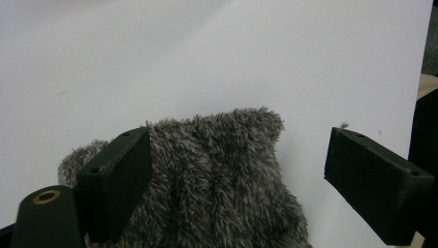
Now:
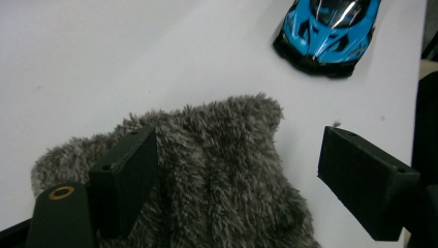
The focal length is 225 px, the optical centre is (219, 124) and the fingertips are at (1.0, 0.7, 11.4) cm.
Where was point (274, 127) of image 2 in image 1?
[275, 138]
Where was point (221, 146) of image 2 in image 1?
[225, 153]
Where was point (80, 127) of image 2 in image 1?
[99, 131]
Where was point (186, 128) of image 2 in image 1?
[195, 136]
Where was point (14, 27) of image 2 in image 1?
[43, 37]
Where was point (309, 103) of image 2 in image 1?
[310, 116]
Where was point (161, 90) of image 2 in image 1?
[173, 99]
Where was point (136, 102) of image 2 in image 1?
[150, 110]
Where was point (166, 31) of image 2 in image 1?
[179, 43]
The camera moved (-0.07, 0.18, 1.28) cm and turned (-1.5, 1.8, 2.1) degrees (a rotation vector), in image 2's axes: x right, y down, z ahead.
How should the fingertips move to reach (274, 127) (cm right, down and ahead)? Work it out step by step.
Same point in image 1: (275, 138)
Lens distortion: small
Without the rotation = (275, 138) rotated by (1.5, -1.8, -2.1) degrees = (268, 130)
Disparity in x = 268 - 274 = -6 px, too small to triangulate
Depth ~ 12.0 cm
Right of the camera = (x - centre x) * depth / focal length = (274 - 219) * 12.0 / 225 = 2.9 cm
Down from the camera = (y - centre y) * depth / focal length = (127 - 124) * 12.0 / 225 = 0.2 cm
From the fingertips = (right, down, depth) - fingertips = (2.9, 0.2, 12.0) - (1.0, 0.7, 11.4) = (1.9, -0.5, 0.6) cm
Between the fingers? maybe
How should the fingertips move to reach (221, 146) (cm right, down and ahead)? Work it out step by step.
Same point in image 1: (225, 153)
Lens distortion: small
Without the rotation = (225, 153) rotated by (1.5, -1.8, -2.1) degrees = (219, 147)
Disparity in x = 219 - 221 = -2 px, too small to triangulate
Depth ~ 11.0 cm
Right of the camera = (x - centre x) * depth / focal length = (221 - 219) * 11.0 / 225 = 0.1 cm
Down from the camera = (y - centre y) * depth / focal length = (146 - 124) * 11.0 / 225 = 1.1 cm
From the fingertips = (right, down, depth) - fingertips = (0.1, 1.1, 11.0) - (1.0, 0.7, 11.4) = (-0.9, 0.4, -0.4) cm
Between the fingers? yes
